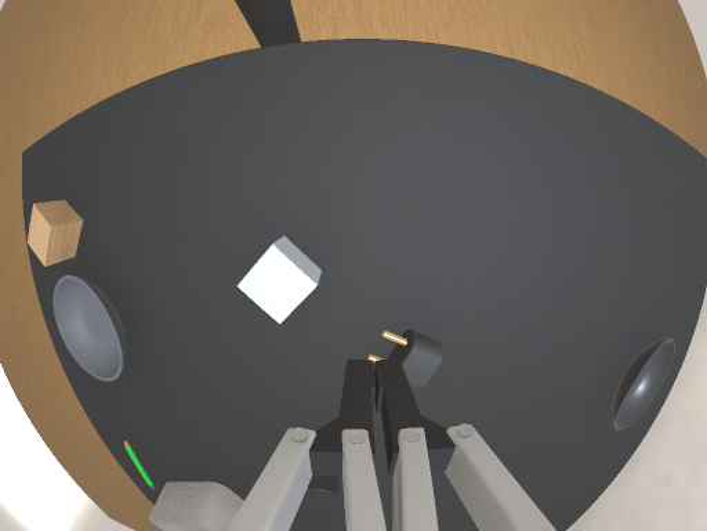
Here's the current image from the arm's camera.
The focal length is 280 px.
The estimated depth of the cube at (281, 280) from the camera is 13.8 cm.
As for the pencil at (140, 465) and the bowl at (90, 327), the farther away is the pencil.
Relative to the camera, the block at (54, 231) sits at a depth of 12.1 cm.
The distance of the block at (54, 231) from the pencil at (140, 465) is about 29.8 cm.
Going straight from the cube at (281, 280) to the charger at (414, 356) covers 9.0 cm.
